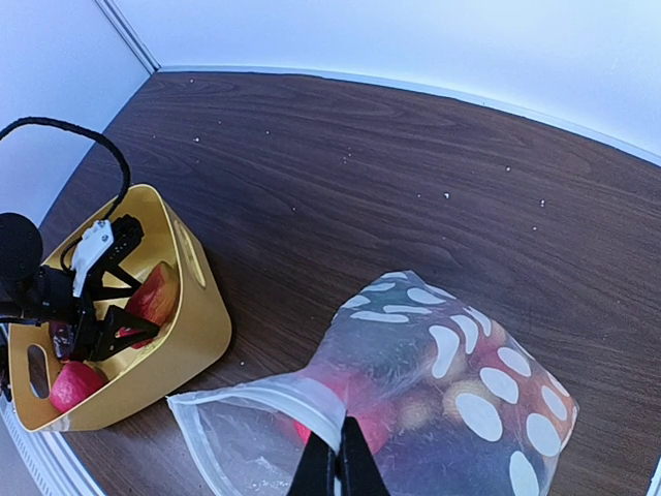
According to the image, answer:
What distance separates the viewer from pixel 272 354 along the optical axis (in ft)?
1.15

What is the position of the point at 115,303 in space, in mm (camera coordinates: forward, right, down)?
(409, -300, 78)

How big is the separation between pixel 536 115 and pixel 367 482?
48.5 cm

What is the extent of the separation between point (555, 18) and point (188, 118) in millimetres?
600

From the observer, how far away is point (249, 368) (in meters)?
0.35

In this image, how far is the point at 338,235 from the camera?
0.39 metres

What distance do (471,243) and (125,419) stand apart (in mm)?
467

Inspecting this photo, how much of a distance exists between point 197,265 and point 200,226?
0.12m

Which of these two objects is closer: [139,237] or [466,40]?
[139,237]

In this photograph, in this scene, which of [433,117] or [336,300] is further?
[433,117]

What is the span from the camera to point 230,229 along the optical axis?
43.7 cm

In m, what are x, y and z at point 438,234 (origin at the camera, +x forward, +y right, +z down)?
(0.363, 0.110, -0.013)

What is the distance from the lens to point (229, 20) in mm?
527

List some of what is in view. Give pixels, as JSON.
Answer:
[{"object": "zipper", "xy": [258, 398]}]

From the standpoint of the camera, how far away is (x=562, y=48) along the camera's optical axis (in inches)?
12.18

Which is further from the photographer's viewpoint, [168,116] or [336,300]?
[168,116]

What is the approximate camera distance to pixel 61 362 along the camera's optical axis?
14.53 inches

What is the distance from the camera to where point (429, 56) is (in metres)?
0.43
